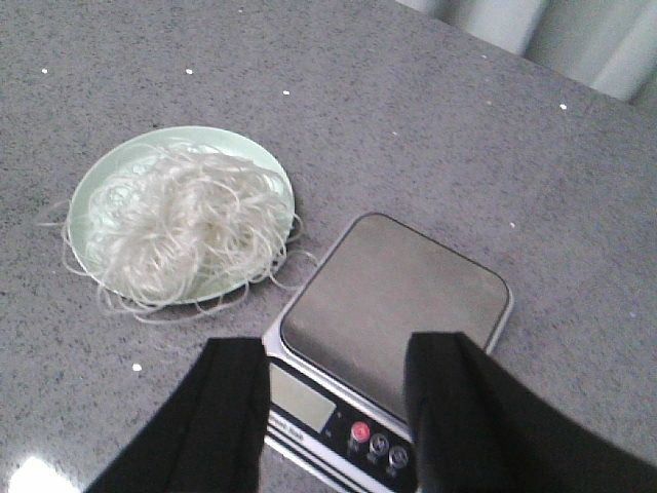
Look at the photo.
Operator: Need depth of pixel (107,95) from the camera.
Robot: 51.7 centimeters.
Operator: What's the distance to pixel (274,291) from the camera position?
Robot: 41.4 centimeters.
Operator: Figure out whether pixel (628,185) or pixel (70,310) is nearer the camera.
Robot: Pixel (70,310).
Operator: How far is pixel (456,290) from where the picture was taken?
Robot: 38.7 centimeters.
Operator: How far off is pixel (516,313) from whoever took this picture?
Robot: 42.2 centimeters.
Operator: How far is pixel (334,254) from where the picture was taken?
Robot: 39.5 centimeters.
